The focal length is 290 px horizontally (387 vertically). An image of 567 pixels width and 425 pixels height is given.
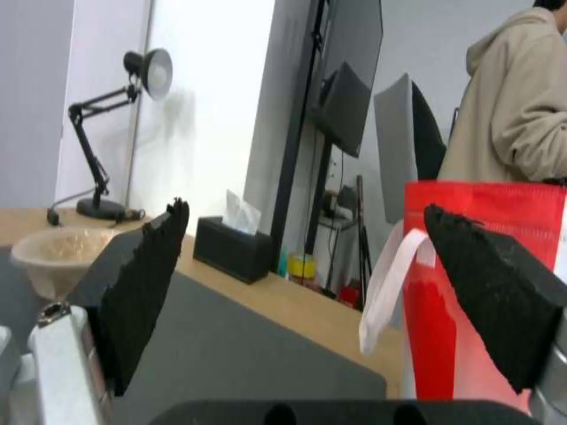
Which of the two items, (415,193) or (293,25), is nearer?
(415,193)

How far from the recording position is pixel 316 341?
596 mm

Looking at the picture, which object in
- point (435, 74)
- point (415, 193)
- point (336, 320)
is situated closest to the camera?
point (415, 193)

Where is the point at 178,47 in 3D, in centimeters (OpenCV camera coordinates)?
(-40.1, -46.5, 106.5)

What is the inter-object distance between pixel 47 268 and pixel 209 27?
793 mm

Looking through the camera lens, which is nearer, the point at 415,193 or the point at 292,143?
the point at 415,193

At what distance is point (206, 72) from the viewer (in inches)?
40.25

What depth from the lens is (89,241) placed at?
58.7cm

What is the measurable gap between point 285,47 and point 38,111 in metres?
1.05

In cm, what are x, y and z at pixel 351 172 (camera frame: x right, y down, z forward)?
(70.3, -32.2, 306.4)

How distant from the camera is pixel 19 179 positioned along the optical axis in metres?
1.16

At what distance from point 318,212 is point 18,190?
1369 mm

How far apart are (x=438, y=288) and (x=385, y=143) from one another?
1.84m

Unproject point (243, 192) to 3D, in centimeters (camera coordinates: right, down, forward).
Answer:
(-14.7, -5.2, 99.1)

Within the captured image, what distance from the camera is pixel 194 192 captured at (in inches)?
41.95

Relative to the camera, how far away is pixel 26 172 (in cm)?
117.8

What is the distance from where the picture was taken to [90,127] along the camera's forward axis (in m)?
1.21

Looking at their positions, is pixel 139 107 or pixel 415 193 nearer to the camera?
pixel 415 193

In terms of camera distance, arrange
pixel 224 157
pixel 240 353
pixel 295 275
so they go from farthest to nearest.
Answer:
pixel 295 275 → pixel 224 157 → pixel 240 353

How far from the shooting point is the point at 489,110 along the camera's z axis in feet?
3.15

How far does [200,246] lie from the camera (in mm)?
848

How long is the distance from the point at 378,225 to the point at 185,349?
8.952 ft

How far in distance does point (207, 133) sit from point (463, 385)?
96.7 cm
